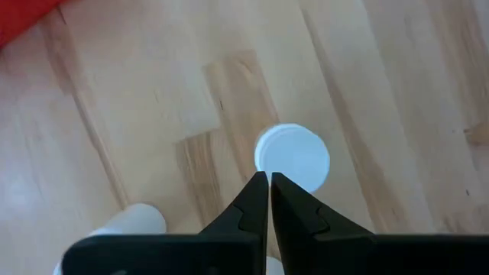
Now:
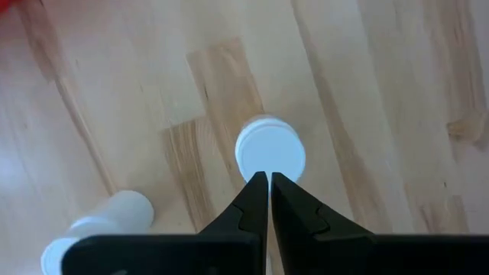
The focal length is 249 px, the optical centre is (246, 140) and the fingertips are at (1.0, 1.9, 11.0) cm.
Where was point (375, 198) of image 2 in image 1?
[396, 209]
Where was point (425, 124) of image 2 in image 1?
[442, 131]
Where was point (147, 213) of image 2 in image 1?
[159, 226]
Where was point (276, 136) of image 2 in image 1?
[296, 143]
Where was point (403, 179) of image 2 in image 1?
[424, 189]
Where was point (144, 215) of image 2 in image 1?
[156, 228]
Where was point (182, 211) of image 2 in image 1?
[195, 225]
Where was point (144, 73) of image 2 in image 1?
[159, 86]
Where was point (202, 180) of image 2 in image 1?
[218, 193]
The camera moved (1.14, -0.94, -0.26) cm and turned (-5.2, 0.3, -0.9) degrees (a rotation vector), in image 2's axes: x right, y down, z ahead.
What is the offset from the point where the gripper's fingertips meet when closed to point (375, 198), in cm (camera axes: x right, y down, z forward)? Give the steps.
Same point in image 1: (396, 209)
Lens distortion: small
With the camera's turn undone = (396, 209) rotated by (5.2, -0.3, 0.9) degrees = (390, 187)
Shift in x = 390 - 375 = 15 px
Pixels from centre = 390 - 246 = 144 px
Depth = (focal length * move right - pixels from centre * move ahead) / shift = (249 * 1.14 - 144 * (-0.26)) / 15 = (283.86 - (-37.44)) / 15 = 321.3 / 15 = 21.4 cm
Right of the camera ~ 11.2 cm
Down from the camera ~ 5.1 cm
Offset = (right, down, depth) - fingertips = (11.2, 5.1, 21.4) - (1.0, 1.9, 11.0) = (10.2, 3.2, 10.4) cm
Between the fingers? no
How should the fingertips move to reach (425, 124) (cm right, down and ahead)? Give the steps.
Same point in image 1: (442, 131)
Lens distortion: small
With the camera's turn undone = (442, 131) rotated by (5.2, -0.3, 0.9) degrees = (442, 111)
Shift in x = 442 - 425 = 17 px
Pixels from centre = 442 - 246 = 196 px
Depth = (focal length * move right - pixels from centre * move ahead) / shift = (249 * 1.14 - 196 * (-0.26)) / 17 = (283.86 - (-50.96)) / 17 = 334.82 / 17 = 19.7 cm
Right of the camera ~ 14.4 cm
Down from the camera ~ -1.2 cm
Offset = (right, down, depth) - fingertips = (14.4, -1.2, 19.7) - (1.0, 1.9, 11.0) = (13.4, -3.1, 8.7) cm
Between the fingers? no
